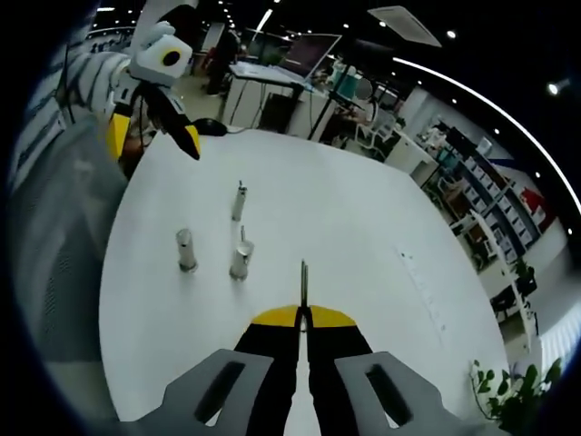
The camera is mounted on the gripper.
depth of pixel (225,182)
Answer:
34.6 centimeters.
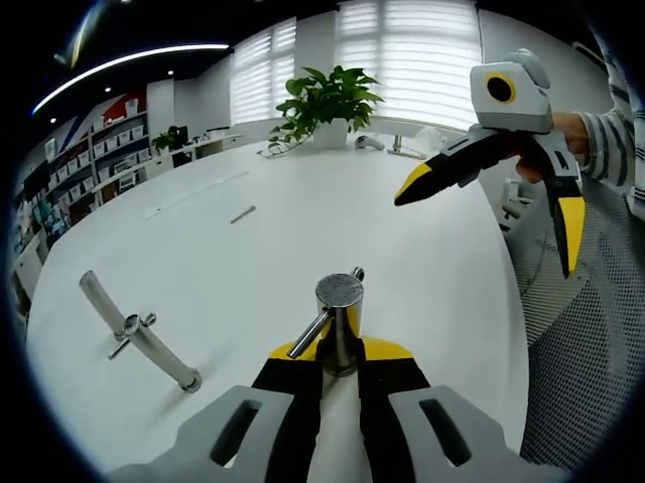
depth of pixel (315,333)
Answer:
8.1 centimeters.
